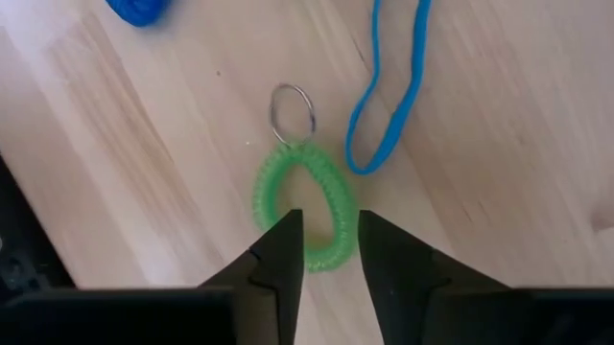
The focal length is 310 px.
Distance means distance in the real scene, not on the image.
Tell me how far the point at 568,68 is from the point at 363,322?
12.4 centimetres

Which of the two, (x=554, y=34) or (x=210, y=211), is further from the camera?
(x=210, y=211)

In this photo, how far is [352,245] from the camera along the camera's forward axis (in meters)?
0.128

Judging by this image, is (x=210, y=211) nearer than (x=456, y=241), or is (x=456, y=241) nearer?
(x=456, y=241)

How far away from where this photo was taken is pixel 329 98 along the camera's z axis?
12.3cm

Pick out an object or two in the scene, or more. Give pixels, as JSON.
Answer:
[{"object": "metal key ring", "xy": [291, 113]}, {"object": "blue band", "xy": [389, 91]}]

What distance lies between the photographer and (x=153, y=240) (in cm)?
15.3

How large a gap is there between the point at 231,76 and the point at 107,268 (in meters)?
0.121

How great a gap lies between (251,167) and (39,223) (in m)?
0.129

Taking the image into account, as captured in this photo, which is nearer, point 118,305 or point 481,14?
point 118,305

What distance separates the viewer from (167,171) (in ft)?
0.473

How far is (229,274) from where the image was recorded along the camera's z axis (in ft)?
0.204

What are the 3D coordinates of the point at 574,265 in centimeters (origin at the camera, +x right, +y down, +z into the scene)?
(9.9, 3.5, 11.4)

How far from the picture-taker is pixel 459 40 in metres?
0.110

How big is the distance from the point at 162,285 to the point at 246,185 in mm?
72

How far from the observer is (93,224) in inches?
6.27

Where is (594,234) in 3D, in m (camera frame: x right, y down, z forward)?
(0.104, 0.023, 0.111)

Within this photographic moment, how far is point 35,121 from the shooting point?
156 mm
